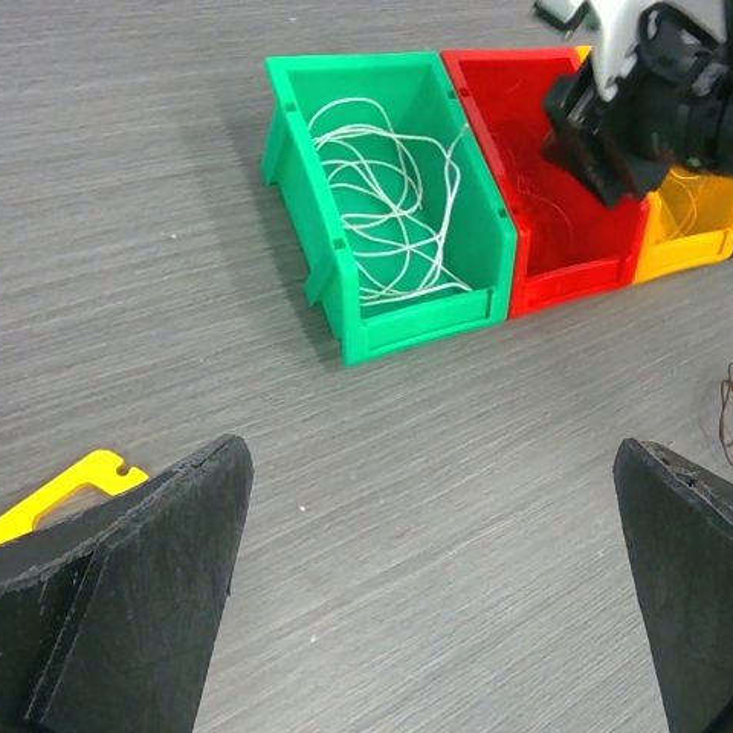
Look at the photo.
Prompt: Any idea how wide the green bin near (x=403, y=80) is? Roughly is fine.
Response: 128 mm

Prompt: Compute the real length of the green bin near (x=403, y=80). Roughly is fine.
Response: 186 mm

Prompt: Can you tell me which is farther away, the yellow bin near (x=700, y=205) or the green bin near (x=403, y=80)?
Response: the yellow bin

